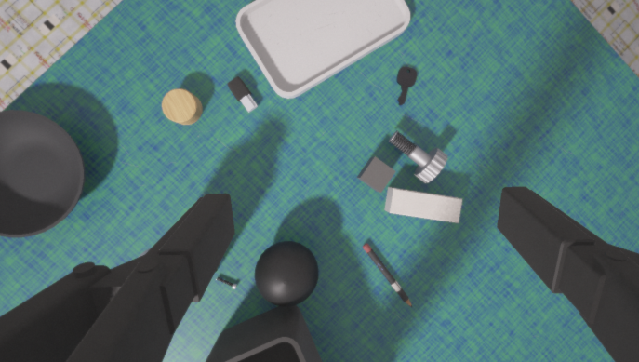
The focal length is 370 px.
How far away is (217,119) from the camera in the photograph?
41.2 cm

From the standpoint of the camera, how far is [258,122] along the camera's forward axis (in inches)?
16.28

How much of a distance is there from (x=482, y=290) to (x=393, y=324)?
111mm

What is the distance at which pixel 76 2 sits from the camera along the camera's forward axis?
1228mm

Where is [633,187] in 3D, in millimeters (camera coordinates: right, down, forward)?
(379, 8, 432)

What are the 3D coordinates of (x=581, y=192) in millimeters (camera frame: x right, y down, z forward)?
(312, 13, 430)

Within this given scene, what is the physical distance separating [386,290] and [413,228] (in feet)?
0.25

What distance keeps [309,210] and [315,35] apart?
19.3 centimetres

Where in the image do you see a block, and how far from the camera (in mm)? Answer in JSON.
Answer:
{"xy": [376, 174], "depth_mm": 392}

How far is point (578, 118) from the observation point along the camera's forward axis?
427mm

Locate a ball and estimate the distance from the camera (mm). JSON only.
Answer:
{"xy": [286, 274], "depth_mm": 355}

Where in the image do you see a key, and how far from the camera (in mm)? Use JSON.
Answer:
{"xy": [406, 82], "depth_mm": 415}

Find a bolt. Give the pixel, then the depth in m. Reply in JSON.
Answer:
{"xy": [423, 159], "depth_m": 0.395}

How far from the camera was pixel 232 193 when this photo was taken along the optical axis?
0.41m

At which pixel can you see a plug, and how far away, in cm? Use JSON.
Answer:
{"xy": [242, 93], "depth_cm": 40.0}

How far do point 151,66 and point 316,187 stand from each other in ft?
0.72

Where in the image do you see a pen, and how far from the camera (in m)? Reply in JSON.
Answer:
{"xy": [387, 274], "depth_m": 0.417}

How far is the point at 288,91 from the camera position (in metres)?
0.41

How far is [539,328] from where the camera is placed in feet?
1.42

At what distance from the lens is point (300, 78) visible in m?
0.41
